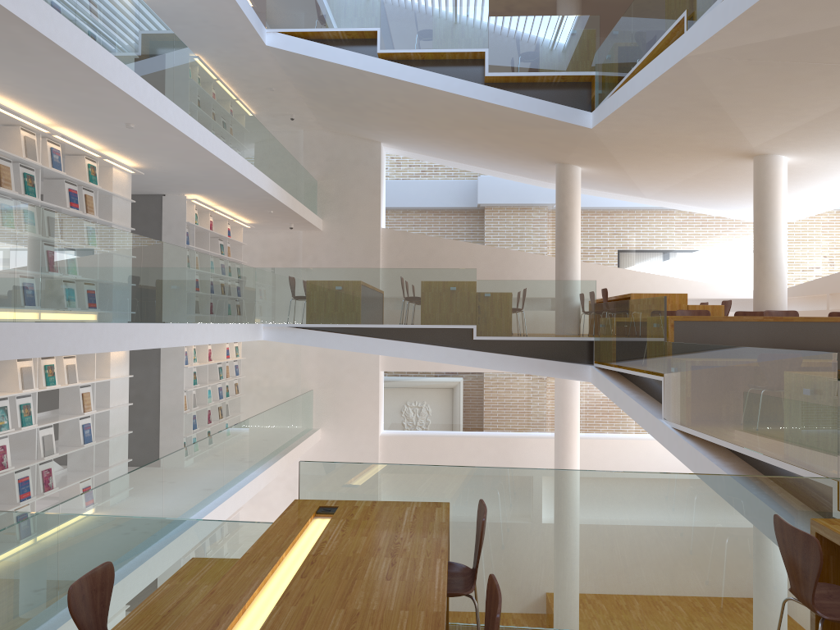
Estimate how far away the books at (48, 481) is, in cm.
687.8
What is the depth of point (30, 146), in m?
6.547
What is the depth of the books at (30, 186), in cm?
655.5
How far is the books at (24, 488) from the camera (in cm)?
651.1
